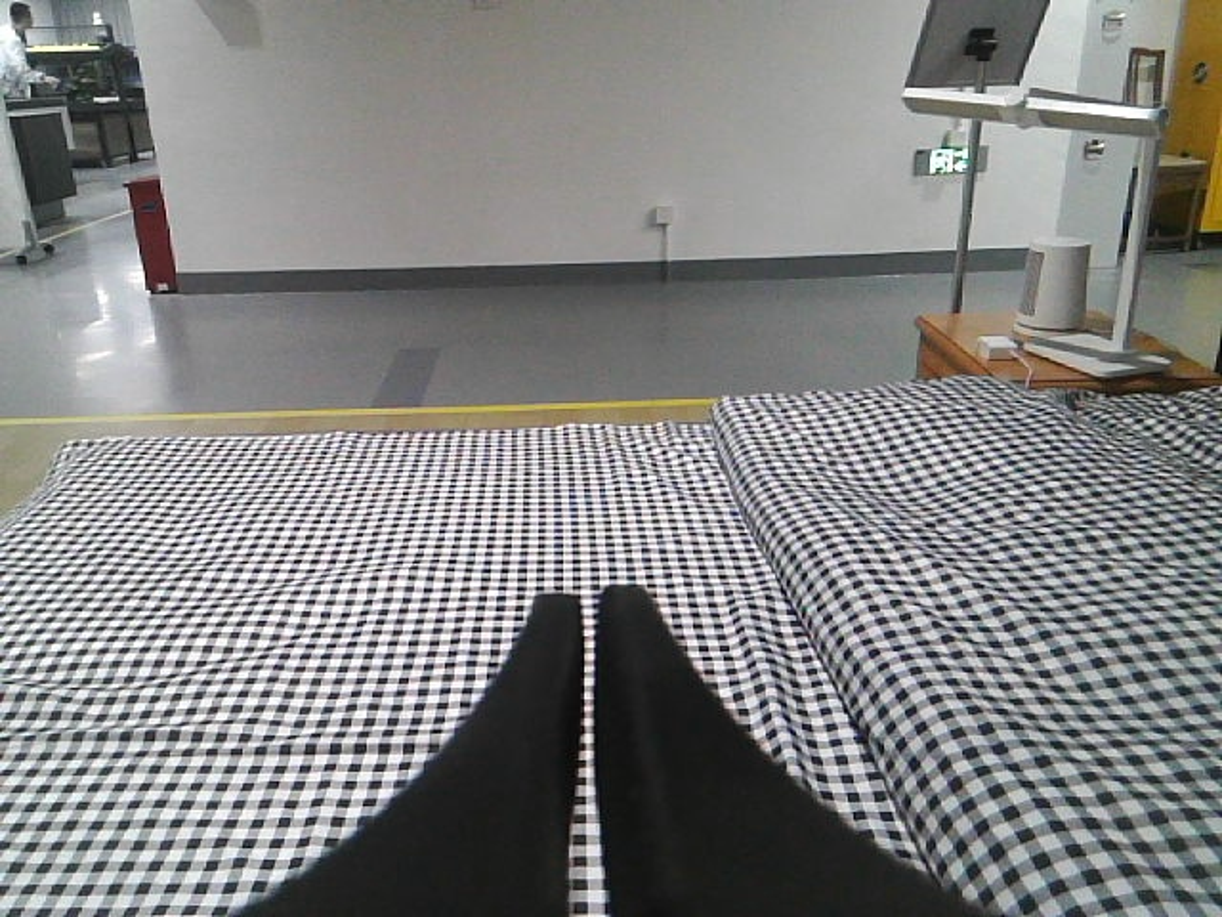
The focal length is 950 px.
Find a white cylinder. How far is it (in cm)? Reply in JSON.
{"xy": [1051, 285], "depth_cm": 182.8}
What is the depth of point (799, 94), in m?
4.197
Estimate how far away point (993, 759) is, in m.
0.657
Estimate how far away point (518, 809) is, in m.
0.072
